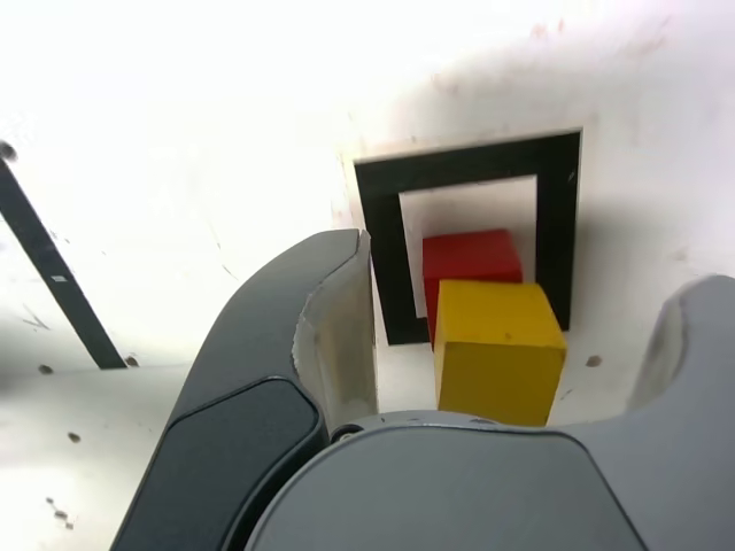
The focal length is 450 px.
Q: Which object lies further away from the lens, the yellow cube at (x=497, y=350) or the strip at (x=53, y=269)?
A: The strip.
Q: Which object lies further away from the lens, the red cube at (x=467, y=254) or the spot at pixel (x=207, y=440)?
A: The red cube at (x=467, y=254).
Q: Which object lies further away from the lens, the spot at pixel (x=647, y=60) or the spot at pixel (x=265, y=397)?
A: The spot at pixel (x=647, y=60).
